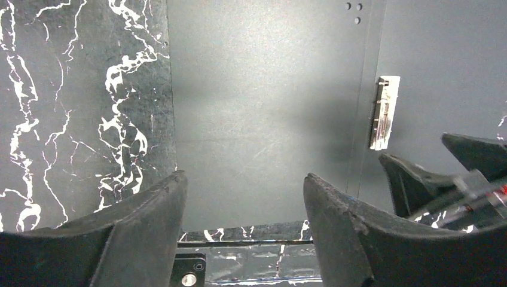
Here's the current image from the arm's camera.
Q1. please estimate depth for the metal clip
[inches] A rough figure will do. Just the number.
A1. 13

Q2. From the image, estimate how long the metal clip really is. [inches] A rough figure will do. Just the number.
A2. 4

